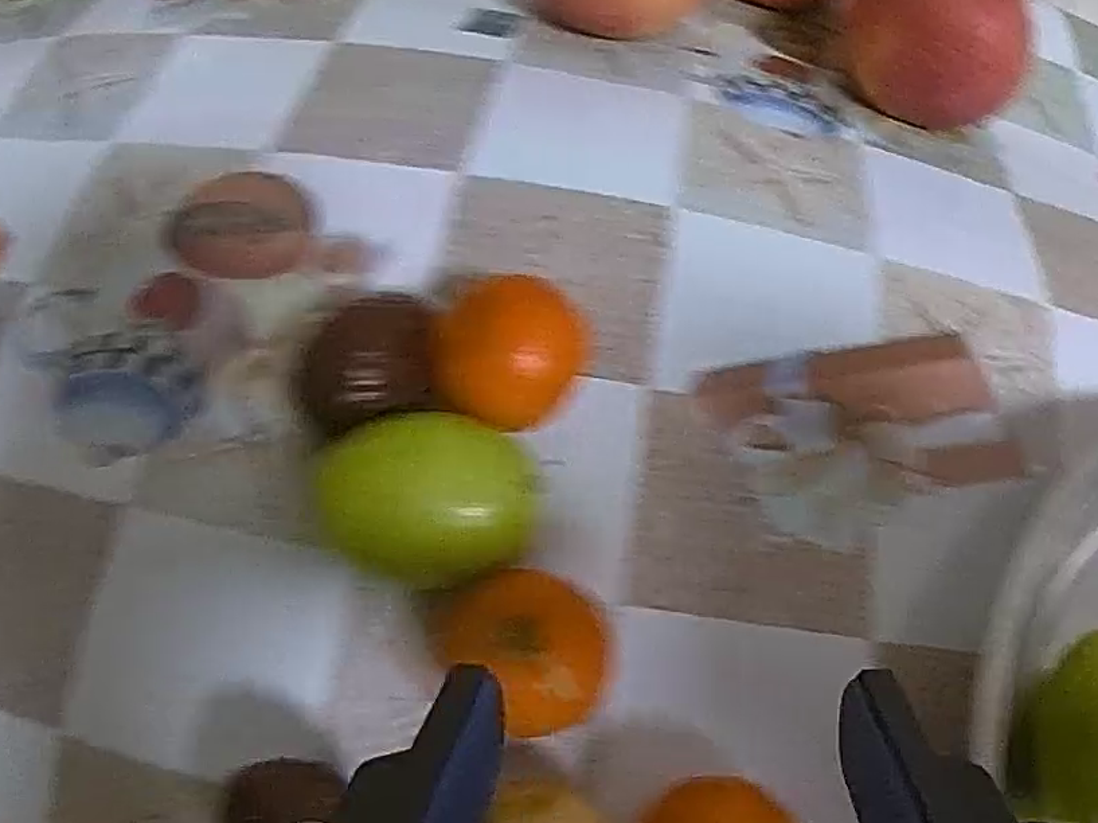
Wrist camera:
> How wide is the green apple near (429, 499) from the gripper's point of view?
4.8 centimeters
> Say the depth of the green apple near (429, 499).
16.5 centimeters
